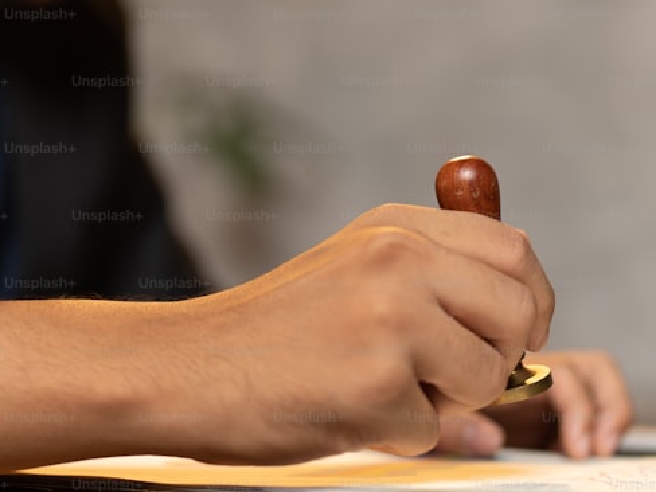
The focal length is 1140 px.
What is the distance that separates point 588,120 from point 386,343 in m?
2.47

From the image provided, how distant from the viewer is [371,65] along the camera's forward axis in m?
3.01

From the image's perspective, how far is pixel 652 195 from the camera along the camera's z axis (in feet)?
9.32

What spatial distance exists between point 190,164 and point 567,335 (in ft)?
3.61

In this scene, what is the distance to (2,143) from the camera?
1582mm

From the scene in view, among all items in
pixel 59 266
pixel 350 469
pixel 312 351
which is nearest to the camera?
pixel 312 351

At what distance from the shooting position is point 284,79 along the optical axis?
3.07m

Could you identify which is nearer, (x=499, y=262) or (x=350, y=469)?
(x=499, y=262)

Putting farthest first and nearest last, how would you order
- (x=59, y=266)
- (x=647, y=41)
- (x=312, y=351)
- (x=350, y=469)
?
1. (x=647, y=41)
2. (x=59, y=266)
3. (x=350, y=469)
4. (x=312, y=351)

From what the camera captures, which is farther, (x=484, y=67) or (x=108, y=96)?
(x=484, y=67)

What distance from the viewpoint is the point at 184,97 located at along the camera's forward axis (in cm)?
304

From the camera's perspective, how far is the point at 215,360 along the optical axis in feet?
1.75

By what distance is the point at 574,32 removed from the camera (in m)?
2.88

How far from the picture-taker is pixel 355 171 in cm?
304

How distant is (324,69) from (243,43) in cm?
24

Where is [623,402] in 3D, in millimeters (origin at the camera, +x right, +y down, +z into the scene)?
(211, 112, 818)

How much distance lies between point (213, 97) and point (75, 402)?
102 inches

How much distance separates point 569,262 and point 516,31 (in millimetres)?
611

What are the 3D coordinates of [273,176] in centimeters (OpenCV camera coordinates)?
(-14, -18, 304)

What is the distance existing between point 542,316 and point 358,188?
97.9 inches

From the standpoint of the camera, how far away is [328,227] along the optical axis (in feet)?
10.1

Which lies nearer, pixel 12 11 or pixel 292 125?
pixel 12 11

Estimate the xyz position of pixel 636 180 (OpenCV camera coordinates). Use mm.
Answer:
(776, -163, 2844)
